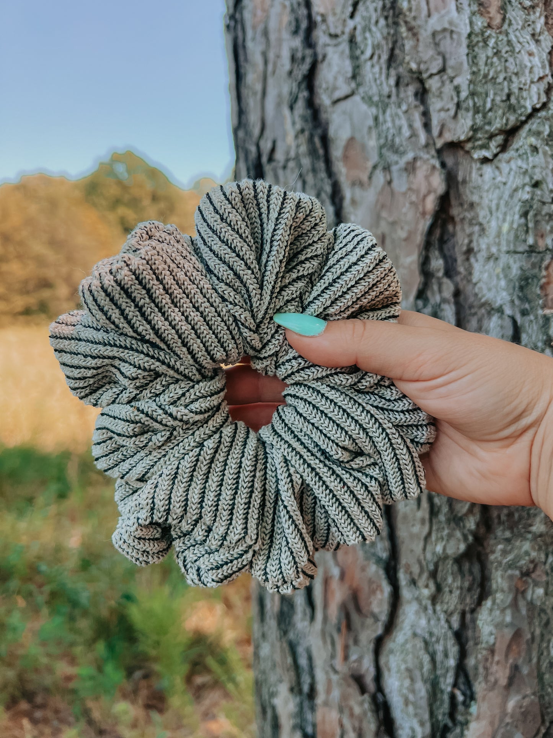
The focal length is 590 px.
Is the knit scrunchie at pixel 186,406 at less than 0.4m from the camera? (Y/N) Y
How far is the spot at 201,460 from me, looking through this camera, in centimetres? roughly 20.9cm
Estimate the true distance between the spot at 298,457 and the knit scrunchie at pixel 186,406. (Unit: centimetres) roughly 4.4cm
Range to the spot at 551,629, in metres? roughly 0.300m
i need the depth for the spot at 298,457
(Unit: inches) roughly 8.4in
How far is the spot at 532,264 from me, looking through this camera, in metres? roughly 0.288m
